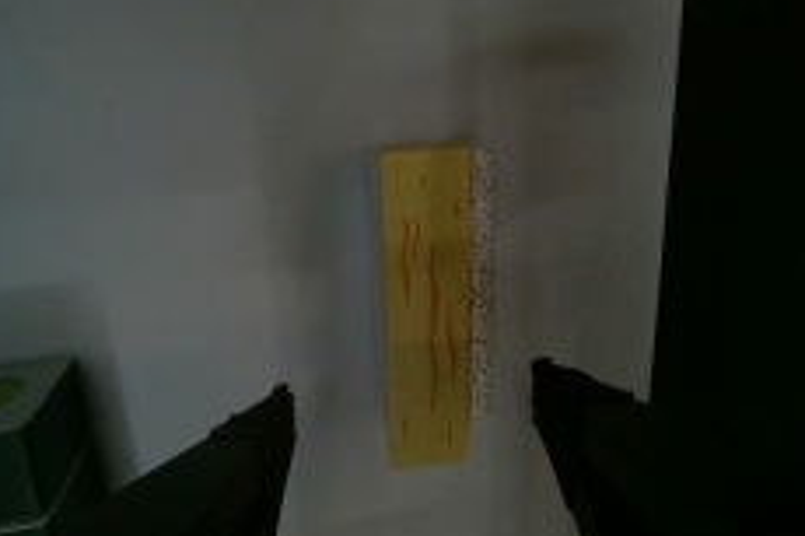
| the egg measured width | 0.026 m |
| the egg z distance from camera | 0.164 m |
